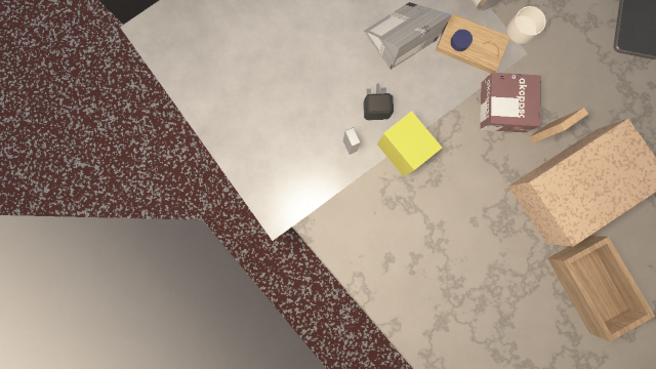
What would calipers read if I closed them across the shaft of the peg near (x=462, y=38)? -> 28 mm
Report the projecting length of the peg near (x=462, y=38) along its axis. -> 12 mm
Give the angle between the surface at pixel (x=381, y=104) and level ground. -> 0°
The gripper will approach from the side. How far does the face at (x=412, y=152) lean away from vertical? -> 90°
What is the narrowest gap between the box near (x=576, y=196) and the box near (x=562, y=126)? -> 33 mm
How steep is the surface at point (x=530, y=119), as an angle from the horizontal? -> 0°
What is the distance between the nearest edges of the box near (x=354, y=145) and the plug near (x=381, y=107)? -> 33 mm
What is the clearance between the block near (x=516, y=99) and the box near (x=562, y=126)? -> 8 mm
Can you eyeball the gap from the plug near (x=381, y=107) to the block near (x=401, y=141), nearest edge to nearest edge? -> 18 mm
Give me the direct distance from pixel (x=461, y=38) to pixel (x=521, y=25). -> 102 mm
